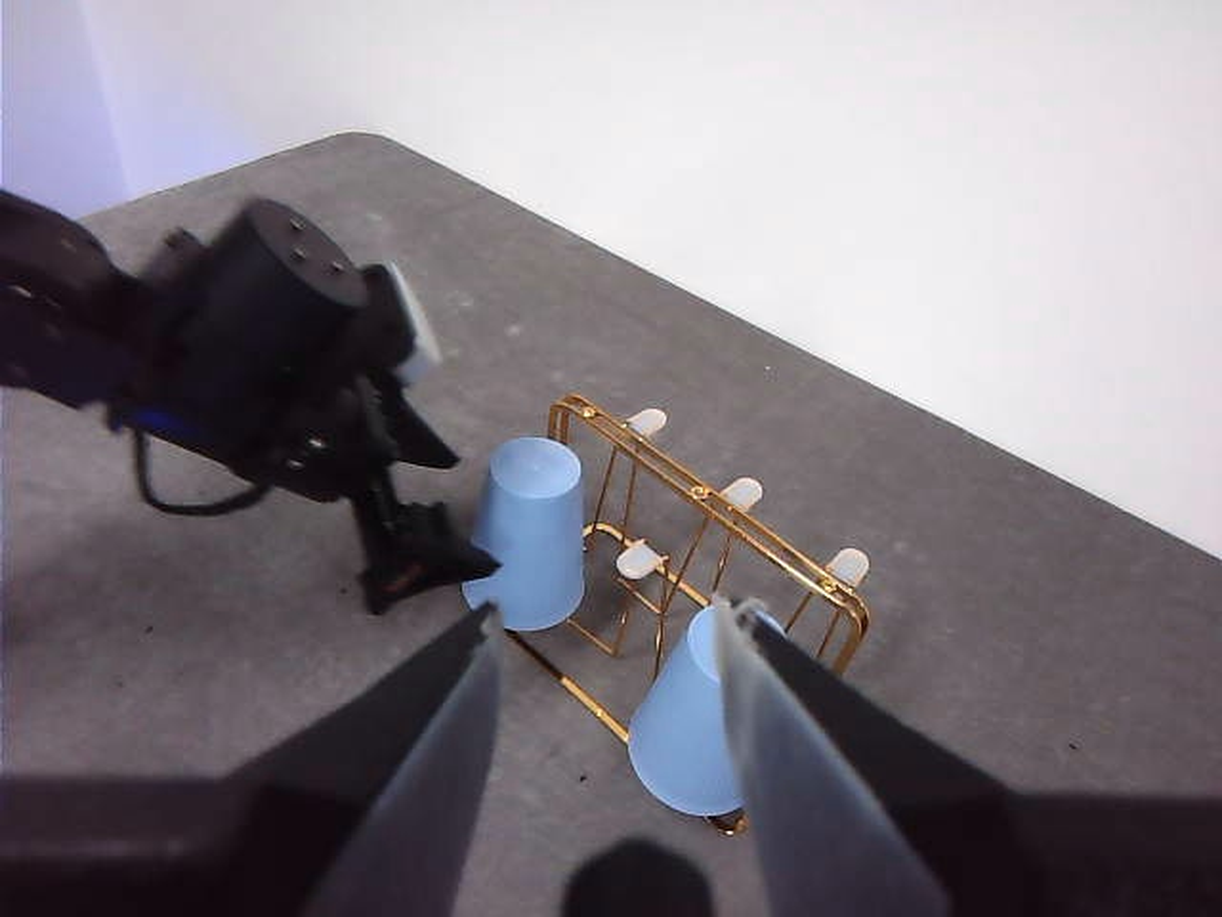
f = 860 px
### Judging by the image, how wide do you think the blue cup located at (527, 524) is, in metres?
0.066 meters

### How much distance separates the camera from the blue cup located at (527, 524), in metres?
0.506 meters

